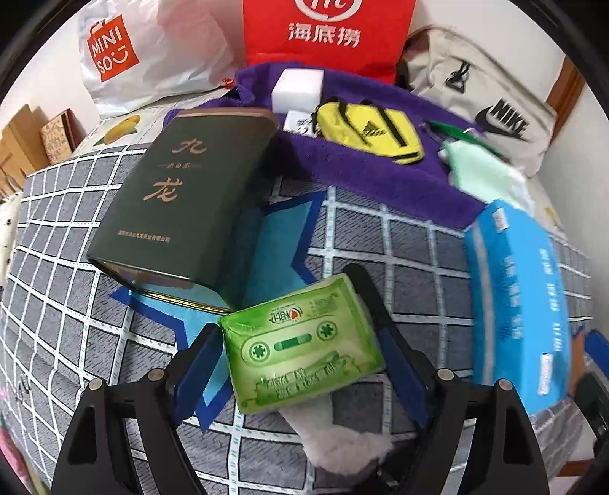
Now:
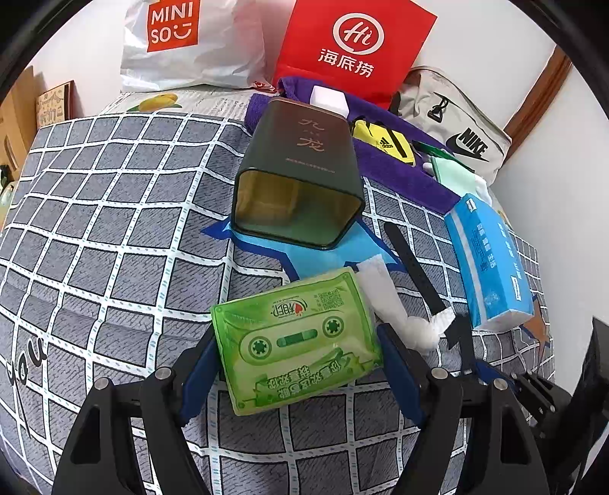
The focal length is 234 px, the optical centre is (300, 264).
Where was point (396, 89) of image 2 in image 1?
[397, 56]
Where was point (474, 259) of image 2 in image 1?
[495, 313]
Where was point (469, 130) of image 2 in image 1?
[502, 102]
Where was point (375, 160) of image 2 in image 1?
[336, 163]
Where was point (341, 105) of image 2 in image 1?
[311, 88]
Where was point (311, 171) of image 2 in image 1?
[139, 246]
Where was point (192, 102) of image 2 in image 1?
[150, 121]
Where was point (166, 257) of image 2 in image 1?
[83, 324]
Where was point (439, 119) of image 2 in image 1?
[460, 89]
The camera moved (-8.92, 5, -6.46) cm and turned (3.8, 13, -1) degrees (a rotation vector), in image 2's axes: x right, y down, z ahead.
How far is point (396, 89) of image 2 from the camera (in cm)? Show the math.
Same point in image 1: (397, 56)
Lens distortion: too large to triangulate
Depth by eye ≈ 31.7 cm
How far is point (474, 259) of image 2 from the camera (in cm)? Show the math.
Same point in image 1: (495, 313)
Lens distortion: too large to triangulate
Depth by eye ≈ 20.6 cm
